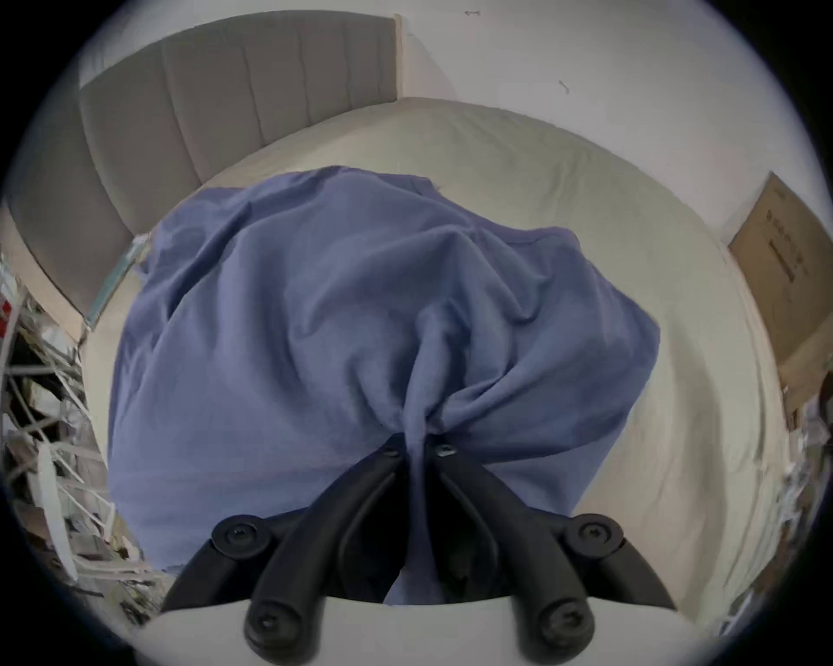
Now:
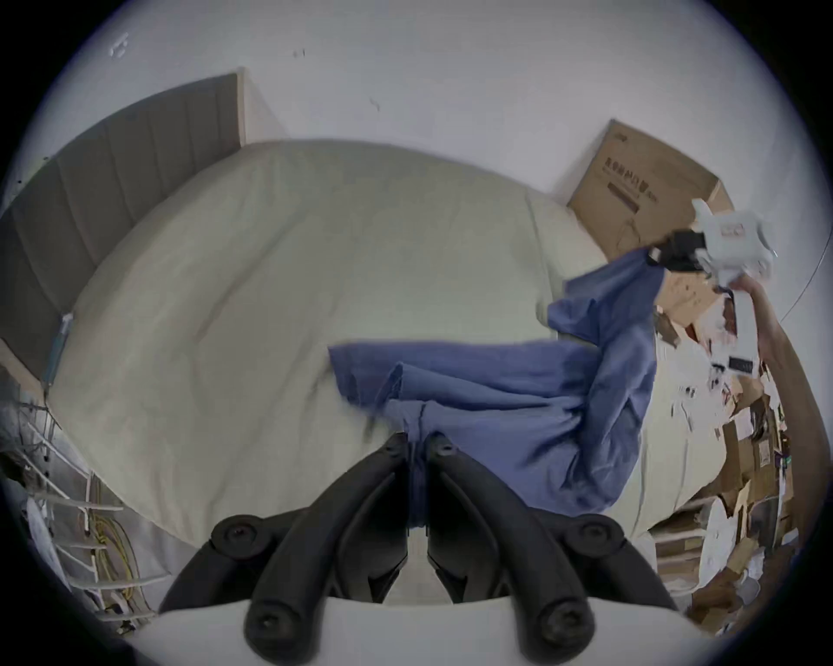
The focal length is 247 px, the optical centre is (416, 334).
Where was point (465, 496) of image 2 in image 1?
on the gripper
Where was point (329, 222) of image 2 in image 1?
[606, 205]
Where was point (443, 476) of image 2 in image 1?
on the gripper
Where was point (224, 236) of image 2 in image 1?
[460, 169]
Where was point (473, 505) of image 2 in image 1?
on the gripper
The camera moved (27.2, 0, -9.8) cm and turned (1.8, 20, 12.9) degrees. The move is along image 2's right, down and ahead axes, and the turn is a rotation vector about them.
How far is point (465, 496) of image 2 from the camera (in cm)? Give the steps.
In image 1: it moves with the camera, so can't triangulate
Estimated depth: about 6.4 cm
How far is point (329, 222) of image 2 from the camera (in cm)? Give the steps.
In image 1: (606, 205)
Lens distortion: too large to triangulate
Estimated depth: about 40.1 cm
